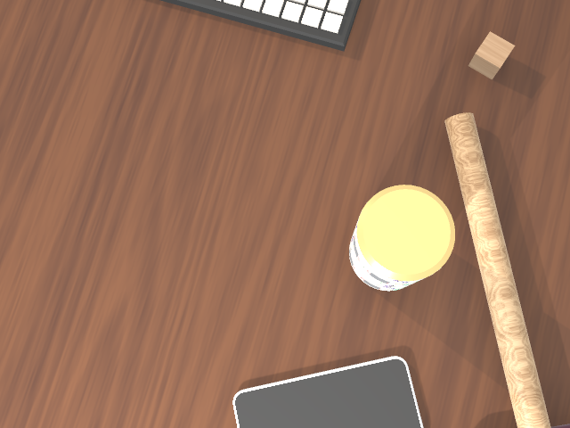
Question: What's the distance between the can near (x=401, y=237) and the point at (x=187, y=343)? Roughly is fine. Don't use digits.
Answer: twenty-two centimetres

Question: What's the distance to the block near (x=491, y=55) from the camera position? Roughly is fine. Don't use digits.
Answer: fifty-two centimetres

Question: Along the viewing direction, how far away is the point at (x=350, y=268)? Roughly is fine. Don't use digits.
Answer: fifty-two centimetres

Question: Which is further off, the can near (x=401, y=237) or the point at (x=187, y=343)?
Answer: the point at (x=187, y=343)

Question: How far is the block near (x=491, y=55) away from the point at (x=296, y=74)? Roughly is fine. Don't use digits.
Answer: seventeen centimetres

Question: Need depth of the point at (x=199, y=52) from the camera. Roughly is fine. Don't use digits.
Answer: fifty-six centimetres

